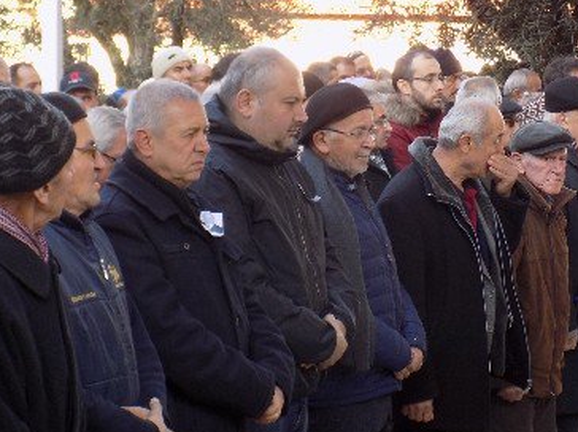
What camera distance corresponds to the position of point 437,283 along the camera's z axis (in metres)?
6.31

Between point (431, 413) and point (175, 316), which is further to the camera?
point (431, 413)

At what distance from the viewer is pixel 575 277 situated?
7.57m

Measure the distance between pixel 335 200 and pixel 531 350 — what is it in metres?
1.50

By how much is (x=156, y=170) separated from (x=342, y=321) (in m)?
0.96

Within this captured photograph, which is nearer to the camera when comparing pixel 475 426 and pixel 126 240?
pixel 126 240

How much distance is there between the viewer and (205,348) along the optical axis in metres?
4.81

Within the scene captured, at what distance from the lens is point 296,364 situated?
532 cm

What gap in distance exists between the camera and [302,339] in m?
5.29

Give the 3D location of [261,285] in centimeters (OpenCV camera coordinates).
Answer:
(-9, 23, 529)

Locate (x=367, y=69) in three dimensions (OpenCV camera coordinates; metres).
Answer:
(0.54, -1.01, 10.82)

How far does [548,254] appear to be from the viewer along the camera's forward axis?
22.8 feet

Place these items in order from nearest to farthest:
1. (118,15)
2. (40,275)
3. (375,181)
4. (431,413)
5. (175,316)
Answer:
(40,275) < (175,316) < (431,413) < (375,181) < (118,15)

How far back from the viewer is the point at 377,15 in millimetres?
14610

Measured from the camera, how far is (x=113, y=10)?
58.3ft

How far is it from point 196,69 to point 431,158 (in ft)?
10.4

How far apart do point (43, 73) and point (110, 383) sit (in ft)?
18.9

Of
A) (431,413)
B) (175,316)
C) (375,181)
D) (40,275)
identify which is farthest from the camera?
(375,181)

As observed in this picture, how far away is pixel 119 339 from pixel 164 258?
45 centimetres

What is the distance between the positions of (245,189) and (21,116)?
1.44 metres

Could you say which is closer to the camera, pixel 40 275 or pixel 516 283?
pixel 40 275

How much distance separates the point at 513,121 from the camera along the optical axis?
8.19m

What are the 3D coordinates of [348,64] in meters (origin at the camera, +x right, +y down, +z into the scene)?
(0.40, -1.03, 10.69)
